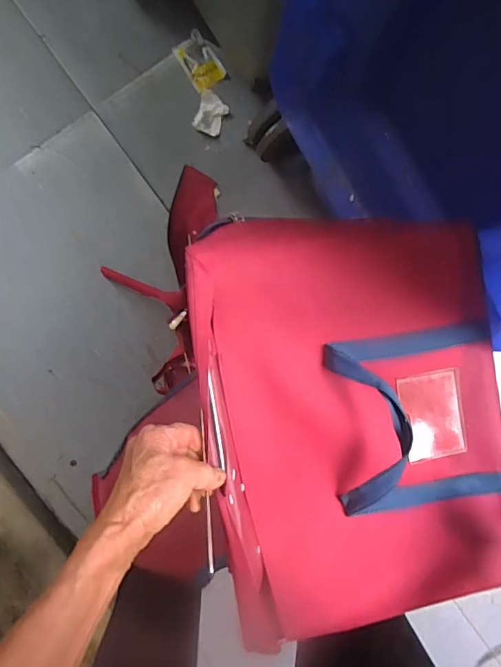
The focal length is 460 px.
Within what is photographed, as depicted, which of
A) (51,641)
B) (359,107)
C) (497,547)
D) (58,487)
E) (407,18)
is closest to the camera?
(51,641)

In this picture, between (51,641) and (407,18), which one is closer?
(51,641)

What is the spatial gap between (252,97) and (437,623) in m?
1.266

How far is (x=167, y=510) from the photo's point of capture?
0.360 meters

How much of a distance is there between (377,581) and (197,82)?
100.7cm

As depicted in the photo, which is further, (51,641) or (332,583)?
(332,583)

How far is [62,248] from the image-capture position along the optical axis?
1005 millimetres

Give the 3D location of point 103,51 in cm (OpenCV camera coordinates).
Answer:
(-32.5, -62.3, 102.8)

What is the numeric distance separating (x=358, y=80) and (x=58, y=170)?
2.327 ft

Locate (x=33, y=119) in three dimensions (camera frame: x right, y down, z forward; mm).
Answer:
(-468, -462, 1003)

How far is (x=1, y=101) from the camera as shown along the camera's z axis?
1.005 meters

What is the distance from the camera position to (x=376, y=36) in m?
0.482

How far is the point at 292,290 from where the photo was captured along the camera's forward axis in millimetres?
453

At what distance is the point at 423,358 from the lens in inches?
18.82

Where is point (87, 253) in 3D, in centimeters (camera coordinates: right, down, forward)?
(-35.4, -17.4, 100.8)

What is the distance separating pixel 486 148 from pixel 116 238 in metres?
0.762

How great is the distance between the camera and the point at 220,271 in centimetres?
43.2

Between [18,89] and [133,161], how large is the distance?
29.7 cm

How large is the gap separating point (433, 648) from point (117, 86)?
4.770 ft

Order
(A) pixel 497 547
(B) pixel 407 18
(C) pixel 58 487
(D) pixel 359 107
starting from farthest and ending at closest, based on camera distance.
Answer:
(C) pixel 58 487
(D) pixel 359 107
(A) pixel 497 547
(B) pixel 407 18

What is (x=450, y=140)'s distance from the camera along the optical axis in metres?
0.488

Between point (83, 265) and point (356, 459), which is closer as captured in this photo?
point (356, 459)

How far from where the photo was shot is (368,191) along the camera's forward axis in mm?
650
